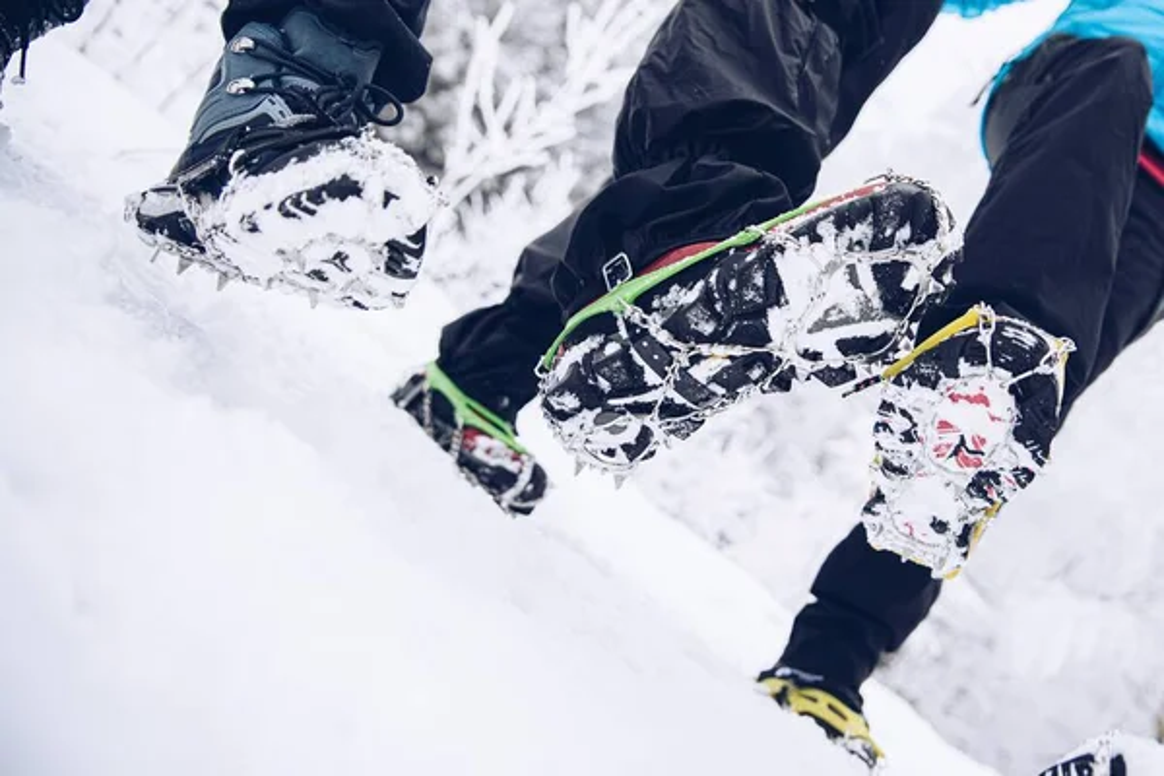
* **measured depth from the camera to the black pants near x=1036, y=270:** 0.92 m
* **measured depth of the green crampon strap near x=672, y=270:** 0.79 m
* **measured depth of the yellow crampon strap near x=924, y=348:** 0.89 m
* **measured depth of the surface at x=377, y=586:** 0.67 m
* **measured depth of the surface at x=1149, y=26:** 1.04 m
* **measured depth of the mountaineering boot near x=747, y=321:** 0.78 m
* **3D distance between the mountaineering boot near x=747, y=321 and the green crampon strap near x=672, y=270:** 0.06 m
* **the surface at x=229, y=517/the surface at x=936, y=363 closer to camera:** the surface at x=229, y=517
